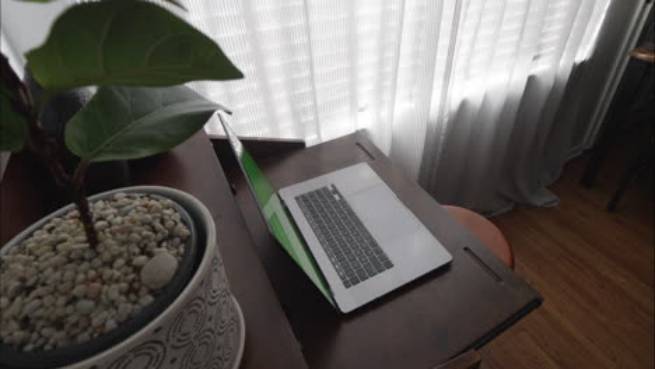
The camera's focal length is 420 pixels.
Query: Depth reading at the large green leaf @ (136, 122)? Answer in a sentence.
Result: The large green leaf @ (136, 122) lies at roughly 17.3 in from the camera.
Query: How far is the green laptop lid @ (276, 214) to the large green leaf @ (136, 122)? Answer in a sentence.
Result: In the real scene, the green laptop lid @ (276, 214) and the large green leaf @ (136, 122) are separated by 14.7 in, point to point.
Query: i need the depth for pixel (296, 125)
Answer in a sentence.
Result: From the lens, pixel (296, 125) is about 47.0 in away.
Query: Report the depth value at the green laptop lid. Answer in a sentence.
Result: Seen from the camera, the green laptop lid lies at a depth of 30.6 in.
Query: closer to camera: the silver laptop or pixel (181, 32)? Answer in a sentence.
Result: Looking at the silver laptop and pixel (181, 32), what sits nearer the lens is pixel (181, 32).
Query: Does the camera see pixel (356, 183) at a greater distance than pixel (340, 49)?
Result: No
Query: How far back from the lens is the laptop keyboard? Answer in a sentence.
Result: From the viewpoint of this photo, the laptop keyboard is 33.7 in away.
